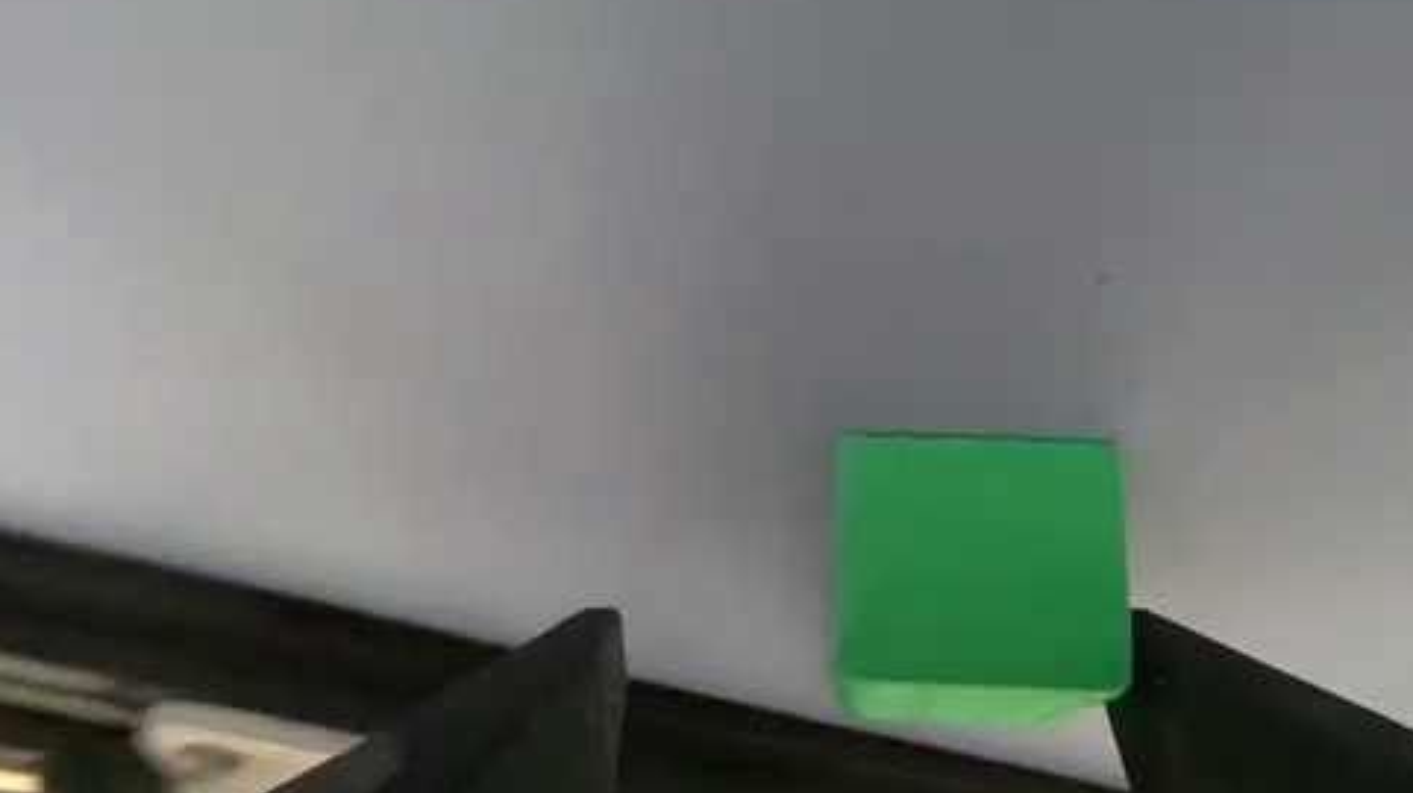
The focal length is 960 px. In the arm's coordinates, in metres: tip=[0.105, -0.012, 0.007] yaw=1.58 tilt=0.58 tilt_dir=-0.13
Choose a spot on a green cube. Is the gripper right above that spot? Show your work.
Green cube: pixel (976, 571)
Going straight down, the gripper lands at: (868, 659)
Offset right in the image: about 0.011 m
Offset up in the image: about 0.013 m
Image right, in the arm's axes = (cos(yaw), sin(yaw)) = (cos(1.58), sin(1.58)) = (-0.009, 1.000)
Image up, in the arm's axes = (-sin(yaw), cos(yaw)) = (-1.000, -0.009)
Move = offset right * image right + offset up * image up = 0.011 * (-0.009, 1.000) + 0.013 * (-1.000, -0.009) = (-0.013, 0.011) m
New position = tip + move = (0.105, -0.012) + (-0.013, 0.011) = (0.092, -0.001) m
Length of the move = sqrt((-0.013)^2 + 0.011^2) = 0.017 m
Lined up (within 0.02 m)? 0.017 < 0.02, so yes
